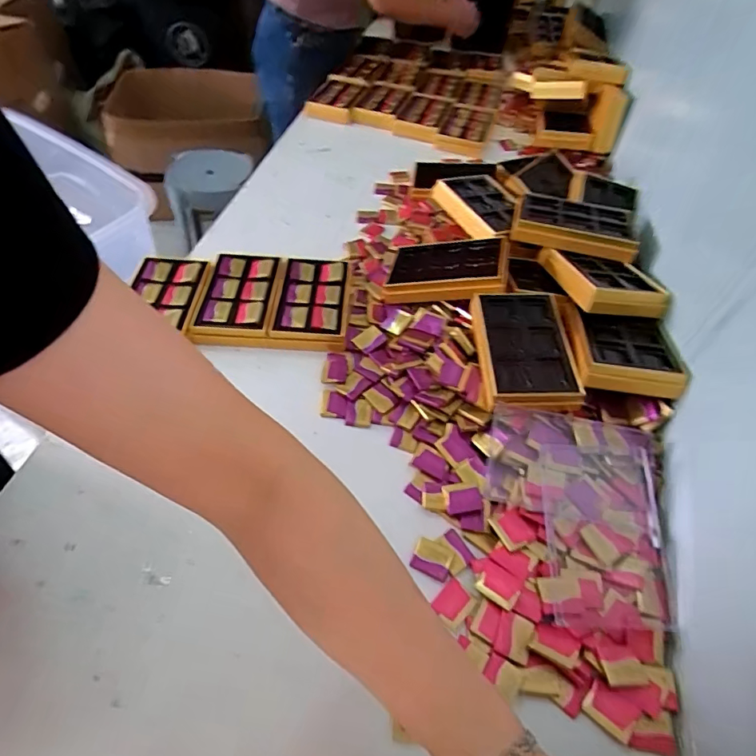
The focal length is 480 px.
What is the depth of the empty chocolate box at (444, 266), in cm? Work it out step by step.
Endpoints: (387, 275), (507, 267)
Actual size ≈ 17.1 cm
Apparent size = √((507 - 387)² + (275 - 267)²) = 120 px
Distance from the camera = focal length · actual size / apparent size = 480 · 17.1 / 120 = 68.4 cm
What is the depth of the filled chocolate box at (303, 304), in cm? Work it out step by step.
Endpoints: (308, 258), (308, 350)
Actual size ≈ 13.4 cm
Apparent size = 350 - 258 = 92 px
Distance from the camera = focal length · actual size / apparent size = 480 · 13.4 / 92 = 69.9 cm
